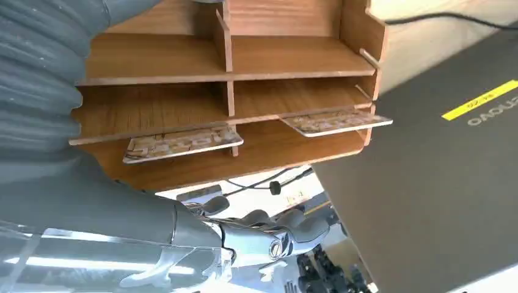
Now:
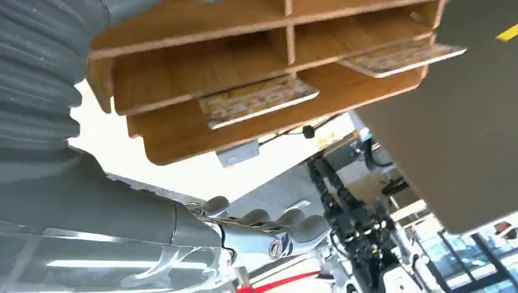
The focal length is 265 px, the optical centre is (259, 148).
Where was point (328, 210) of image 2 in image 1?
[304, 274]
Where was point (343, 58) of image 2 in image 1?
[283, 117]
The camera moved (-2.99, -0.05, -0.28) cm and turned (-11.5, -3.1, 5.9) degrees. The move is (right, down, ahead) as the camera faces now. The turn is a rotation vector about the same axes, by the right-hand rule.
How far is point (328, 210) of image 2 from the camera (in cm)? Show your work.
Same point in image 1: (304, 274)
Lens distortion: small
With the camera's turn undone = (304, 274) rotated by (11.5, 3.1, -5.9) degrees = (325, 209)
Parallax in x = 325 - 328 = -3 px, too small to triangulate
Estimated depth: about 205.3 cm
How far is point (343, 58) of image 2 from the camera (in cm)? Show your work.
Same point in image 1: (283, 117)
Lens distortion: small
With the camera's turn undone = (283, 117) rotated by (11.5, 3.1, -5.9) degrees = (293, 57)
Parallax in x = 293 - 343 = -50 px
Pixels from centre = 293 - 259 = 34 px
Depth = (focal length * move right - pixels from centre * move ahead) / parallax = (265 * (-2.99) - 34 * (-0.28)) / (-50) = (-792.35 - (-9.52)) / (-50) = -782.83 / (-50) = 15.7 cm
